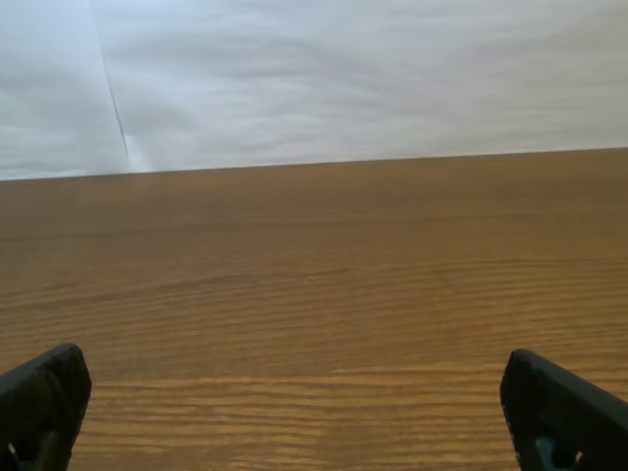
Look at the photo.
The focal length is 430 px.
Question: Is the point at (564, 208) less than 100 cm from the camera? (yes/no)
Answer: Yes

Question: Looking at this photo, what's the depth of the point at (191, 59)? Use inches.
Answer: About 21.7 in

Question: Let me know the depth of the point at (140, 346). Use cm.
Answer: About 33.6 cm

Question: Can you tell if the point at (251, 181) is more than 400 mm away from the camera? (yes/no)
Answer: Yes

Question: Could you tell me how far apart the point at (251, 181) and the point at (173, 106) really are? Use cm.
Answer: About 14.9 cm

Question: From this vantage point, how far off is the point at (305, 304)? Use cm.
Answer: About 37.6 cm

